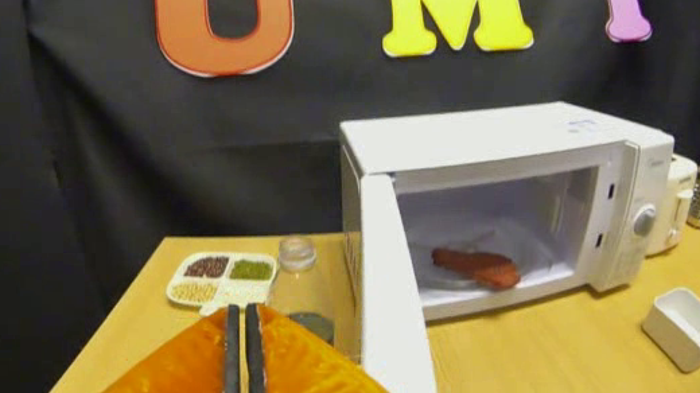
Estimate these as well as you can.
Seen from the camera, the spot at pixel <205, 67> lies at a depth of 0.691 m.
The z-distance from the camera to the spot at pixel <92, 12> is 0.587 m.
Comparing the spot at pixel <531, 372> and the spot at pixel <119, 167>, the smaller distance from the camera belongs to the spot at pixel <531, 372>.
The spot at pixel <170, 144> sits 0.712 m from the camera.
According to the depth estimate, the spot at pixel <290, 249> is 0.304 m from the camera.
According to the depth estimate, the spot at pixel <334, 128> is 0.773 m from the camera.
